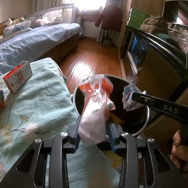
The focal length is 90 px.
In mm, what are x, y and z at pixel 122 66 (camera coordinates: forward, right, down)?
(1070, 370, -354)

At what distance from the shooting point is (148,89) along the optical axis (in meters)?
0.40

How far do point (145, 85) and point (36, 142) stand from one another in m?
0.51

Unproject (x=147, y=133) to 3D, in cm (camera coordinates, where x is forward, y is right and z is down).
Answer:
(35.1, 26.6, 19.2)

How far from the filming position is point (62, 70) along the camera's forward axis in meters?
1.04

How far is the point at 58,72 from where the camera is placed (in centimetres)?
24.4

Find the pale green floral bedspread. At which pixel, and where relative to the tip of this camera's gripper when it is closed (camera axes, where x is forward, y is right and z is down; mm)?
[40, 101], offset (33, -112, -21)

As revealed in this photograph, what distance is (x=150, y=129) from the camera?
0.34m

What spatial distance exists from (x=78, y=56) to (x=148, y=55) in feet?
3.75

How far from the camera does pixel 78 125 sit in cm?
9.1

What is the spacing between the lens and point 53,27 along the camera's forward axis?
0.72m

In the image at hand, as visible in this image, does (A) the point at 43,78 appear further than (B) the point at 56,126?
Yes

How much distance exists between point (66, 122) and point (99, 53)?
1609 mm

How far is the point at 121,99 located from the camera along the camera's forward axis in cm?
30.8

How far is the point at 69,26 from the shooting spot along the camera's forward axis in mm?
1015

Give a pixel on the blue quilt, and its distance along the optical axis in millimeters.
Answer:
(25,42), 428 millimeters

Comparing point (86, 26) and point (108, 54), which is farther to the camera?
point (86, 26)

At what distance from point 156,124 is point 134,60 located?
652 millimetres

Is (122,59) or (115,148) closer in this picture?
(115,148)
